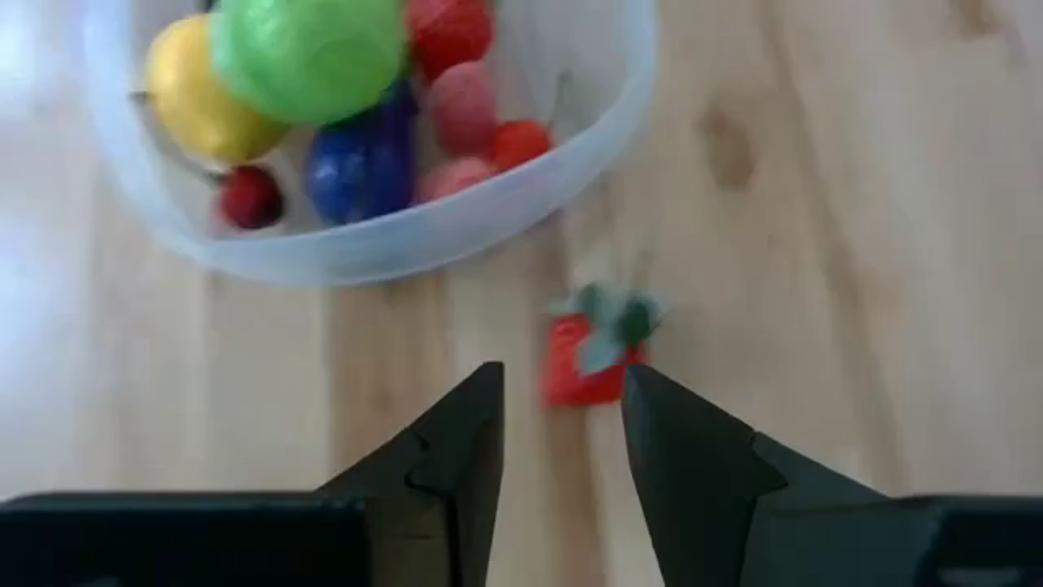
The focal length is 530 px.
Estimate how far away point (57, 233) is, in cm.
20.4
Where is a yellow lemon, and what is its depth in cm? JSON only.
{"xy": [215, 124], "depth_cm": 15.0}
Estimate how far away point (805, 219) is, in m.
0.189
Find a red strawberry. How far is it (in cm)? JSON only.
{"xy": [574, 388], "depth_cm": 16.8}
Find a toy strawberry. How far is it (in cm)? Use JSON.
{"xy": [607, 320], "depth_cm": 16.9}
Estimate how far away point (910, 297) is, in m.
0.186
